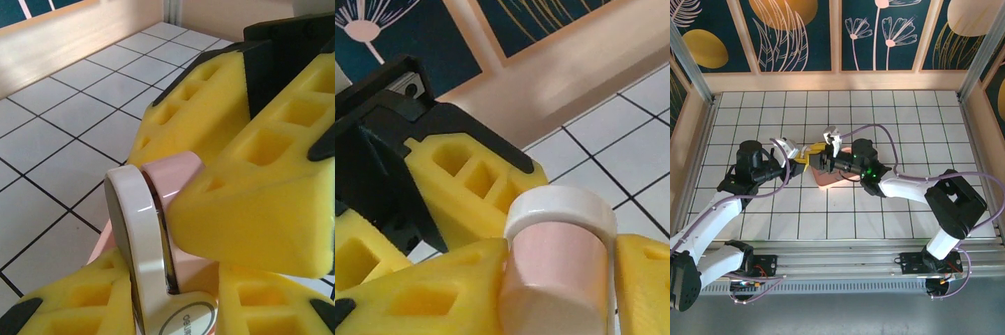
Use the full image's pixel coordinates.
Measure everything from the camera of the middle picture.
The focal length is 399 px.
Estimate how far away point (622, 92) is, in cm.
61.0
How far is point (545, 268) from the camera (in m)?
0.076
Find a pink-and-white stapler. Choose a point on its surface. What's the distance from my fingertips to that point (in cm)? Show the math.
Where the fingertips would meet: pixel (560, 256), depth: about 9.3 cm
Pink-and-white stapler: pixel (558, 252), depth: about 7.9 cm
Ahead = object depth - fingertip depth = 7.9 - 9.3 = -1.4 cm
Right of the fingertips: about -0.1 cm
Down from the fingertips: about -0.6 cm
Distance = sqrt(ahead^2 + right^2 + down^2) = sqrt((-1.4)^2 + (-0.1)^2 + (-0.6)^2) = 1.5 cm
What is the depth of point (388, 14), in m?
0.543
